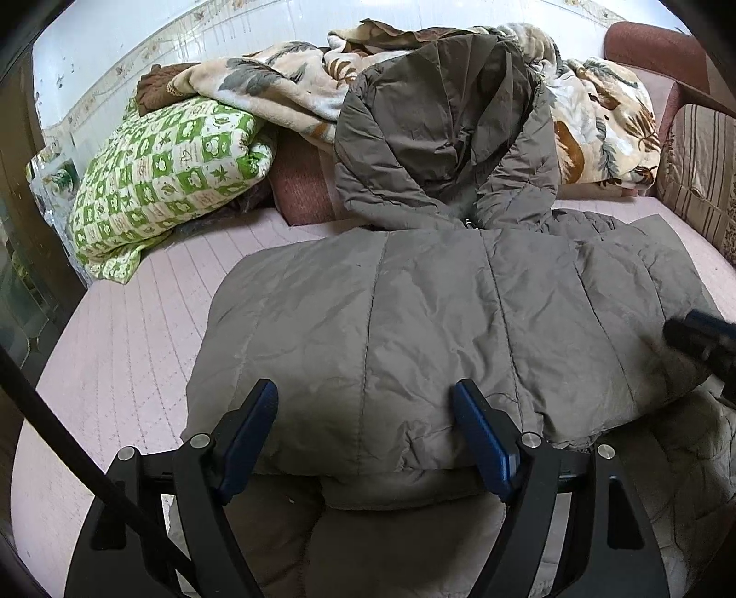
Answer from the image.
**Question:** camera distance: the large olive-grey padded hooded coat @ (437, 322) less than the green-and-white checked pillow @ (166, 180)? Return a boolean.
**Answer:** True

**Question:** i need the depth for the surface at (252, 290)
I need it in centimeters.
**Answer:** Approx. 19.2 centimeters.

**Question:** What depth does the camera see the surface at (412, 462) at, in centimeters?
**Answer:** Approx. 10.4 centimeters.

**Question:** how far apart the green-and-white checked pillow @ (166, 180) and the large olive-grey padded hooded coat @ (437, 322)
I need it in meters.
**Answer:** Approx. 0.405 meters.

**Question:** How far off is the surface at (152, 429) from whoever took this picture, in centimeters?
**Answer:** Approx. 18.1 centimeters.

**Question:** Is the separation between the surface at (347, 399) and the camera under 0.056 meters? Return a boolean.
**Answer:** False

